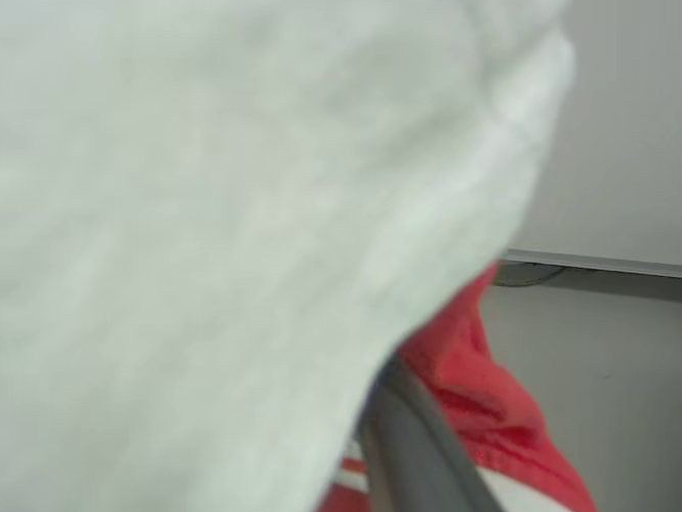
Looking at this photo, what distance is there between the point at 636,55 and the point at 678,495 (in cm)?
44.0

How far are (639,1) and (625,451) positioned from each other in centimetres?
45.6

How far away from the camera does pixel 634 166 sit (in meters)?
0.622

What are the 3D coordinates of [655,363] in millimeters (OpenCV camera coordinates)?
(378, 132, 680)

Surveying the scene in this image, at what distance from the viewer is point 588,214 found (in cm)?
67.6

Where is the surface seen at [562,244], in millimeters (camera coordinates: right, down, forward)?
(281, -14, 711)

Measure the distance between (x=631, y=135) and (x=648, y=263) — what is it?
18.7 centimetres

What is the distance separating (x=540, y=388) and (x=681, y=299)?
0.835 ft

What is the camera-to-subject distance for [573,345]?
2.314 ft

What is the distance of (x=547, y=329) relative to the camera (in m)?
0.727

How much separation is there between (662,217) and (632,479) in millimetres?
299

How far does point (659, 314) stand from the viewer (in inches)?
28.95

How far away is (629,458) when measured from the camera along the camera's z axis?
0.588 meters

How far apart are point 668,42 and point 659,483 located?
438 millimetres

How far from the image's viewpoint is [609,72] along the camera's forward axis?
1.842ft

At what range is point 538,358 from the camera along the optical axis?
2.270ft

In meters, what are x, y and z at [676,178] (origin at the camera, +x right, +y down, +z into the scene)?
(0.365, -0.086, 0.619)

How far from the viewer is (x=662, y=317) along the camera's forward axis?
733mm
